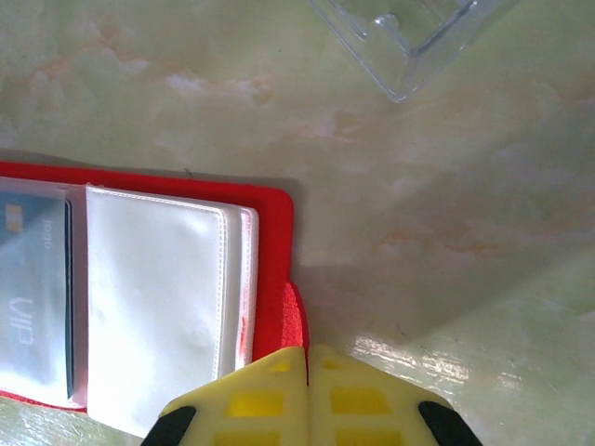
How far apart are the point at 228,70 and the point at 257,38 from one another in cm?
1.4

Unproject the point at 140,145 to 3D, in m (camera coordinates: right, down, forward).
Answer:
(-0.060, -0.030, 0.136)

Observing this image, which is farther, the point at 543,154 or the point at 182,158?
the point at 182,158

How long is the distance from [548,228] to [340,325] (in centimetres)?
6.9

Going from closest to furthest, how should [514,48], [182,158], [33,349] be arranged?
1. [514,48]
2. [182,158]
3. [33,349]

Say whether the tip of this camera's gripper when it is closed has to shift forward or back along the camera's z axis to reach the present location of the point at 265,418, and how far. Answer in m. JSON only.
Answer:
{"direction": "back", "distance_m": 0.033}

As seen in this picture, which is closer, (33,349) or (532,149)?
(532,149)

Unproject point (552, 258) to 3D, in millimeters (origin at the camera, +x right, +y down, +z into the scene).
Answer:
(71, 10, 101)

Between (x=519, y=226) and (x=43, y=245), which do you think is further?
(x=43, y=245)

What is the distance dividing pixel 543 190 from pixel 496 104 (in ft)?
0.089

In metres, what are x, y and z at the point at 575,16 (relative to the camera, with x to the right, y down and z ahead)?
(0.071, -0.054, 0.093)

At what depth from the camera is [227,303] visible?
0.122 metres

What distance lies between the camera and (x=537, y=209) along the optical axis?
0.101 metres

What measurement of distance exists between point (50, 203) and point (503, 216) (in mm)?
161

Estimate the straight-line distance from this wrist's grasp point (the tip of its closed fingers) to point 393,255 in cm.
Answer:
4.4

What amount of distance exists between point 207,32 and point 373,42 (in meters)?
0.056

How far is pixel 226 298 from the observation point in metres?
0.121

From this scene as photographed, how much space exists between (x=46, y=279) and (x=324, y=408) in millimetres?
135

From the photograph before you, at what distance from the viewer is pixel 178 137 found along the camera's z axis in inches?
5.16

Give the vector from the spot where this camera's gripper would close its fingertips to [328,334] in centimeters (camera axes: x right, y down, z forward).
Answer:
(0.8, 0.2, 3.1)

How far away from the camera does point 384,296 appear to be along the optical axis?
11.7 centimetres

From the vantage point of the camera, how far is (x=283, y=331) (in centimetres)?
12.5

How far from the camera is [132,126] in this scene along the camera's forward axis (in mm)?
136

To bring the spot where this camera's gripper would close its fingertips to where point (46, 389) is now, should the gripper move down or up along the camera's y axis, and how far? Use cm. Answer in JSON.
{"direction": "down", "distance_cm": 3.5}

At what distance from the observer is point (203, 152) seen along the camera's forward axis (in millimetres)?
129

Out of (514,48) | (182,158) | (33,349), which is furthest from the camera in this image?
(33,349)

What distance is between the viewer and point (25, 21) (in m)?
0.144
